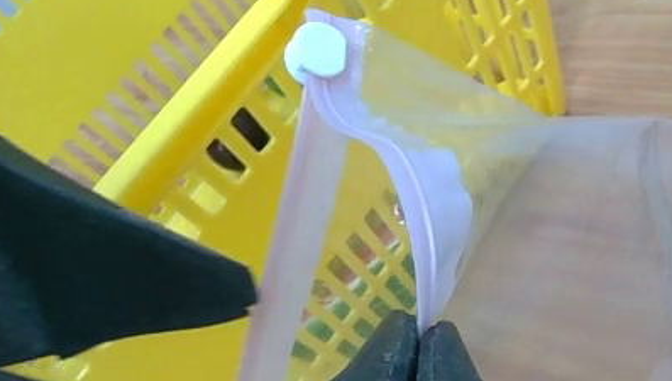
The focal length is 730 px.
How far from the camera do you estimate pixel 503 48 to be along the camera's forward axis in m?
0.375

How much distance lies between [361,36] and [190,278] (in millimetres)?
81

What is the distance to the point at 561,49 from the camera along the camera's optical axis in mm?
508

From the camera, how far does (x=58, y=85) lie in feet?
1.732

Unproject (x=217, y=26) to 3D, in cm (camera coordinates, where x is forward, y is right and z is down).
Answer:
(58.2, -8.6, -12.4)

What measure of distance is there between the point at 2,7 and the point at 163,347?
303mm

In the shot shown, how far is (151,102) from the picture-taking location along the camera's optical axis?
0.573 meters

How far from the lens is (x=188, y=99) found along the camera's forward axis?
0.855ft

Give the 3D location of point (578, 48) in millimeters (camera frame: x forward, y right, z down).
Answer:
(500, 171, -100)

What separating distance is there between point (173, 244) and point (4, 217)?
4.0 cm

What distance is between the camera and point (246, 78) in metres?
0.267

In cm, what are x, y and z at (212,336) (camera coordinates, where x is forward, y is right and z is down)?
(32.5, -5.2, 6.4)

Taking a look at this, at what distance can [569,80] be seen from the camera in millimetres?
489

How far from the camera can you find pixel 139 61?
0.556m

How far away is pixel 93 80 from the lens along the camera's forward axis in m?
0.541

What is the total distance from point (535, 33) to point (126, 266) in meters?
0.276
